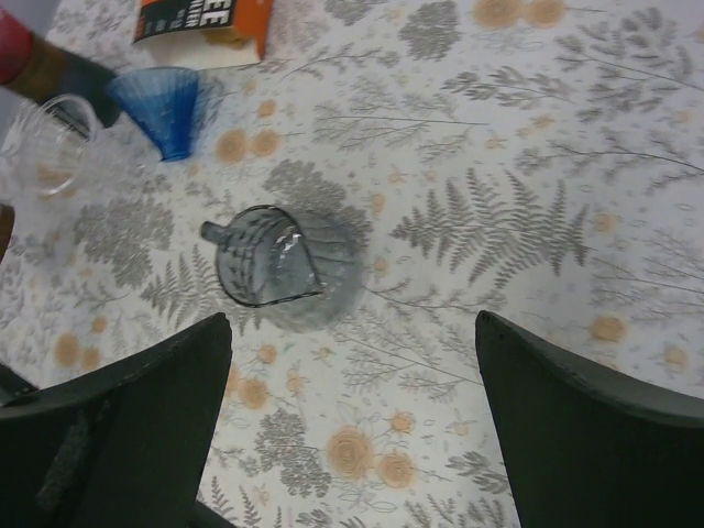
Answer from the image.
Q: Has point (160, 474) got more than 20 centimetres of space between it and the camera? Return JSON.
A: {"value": false}
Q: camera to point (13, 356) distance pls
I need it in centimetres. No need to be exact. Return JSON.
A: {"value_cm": 52}
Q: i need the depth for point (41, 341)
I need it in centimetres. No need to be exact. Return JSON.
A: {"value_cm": 51}
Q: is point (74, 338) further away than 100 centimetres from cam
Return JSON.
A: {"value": false}
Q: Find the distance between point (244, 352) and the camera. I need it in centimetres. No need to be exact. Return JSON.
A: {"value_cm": 41}
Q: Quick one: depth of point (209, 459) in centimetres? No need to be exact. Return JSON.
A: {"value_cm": 41}
